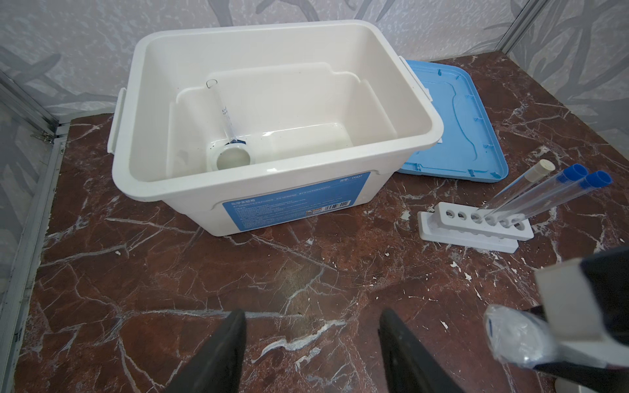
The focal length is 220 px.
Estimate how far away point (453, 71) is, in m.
0.578
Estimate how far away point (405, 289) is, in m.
0.327
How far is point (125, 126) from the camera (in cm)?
20.8
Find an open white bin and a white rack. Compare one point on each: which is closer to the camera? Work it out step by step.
Open white bin: pixel (190, 204), depth ≈ 22.5 cm
White rack: pixel (442, 235), depth ≈ 35.7 cm
Compare the depths: 22.5 < 35.7
Closer: open white bin
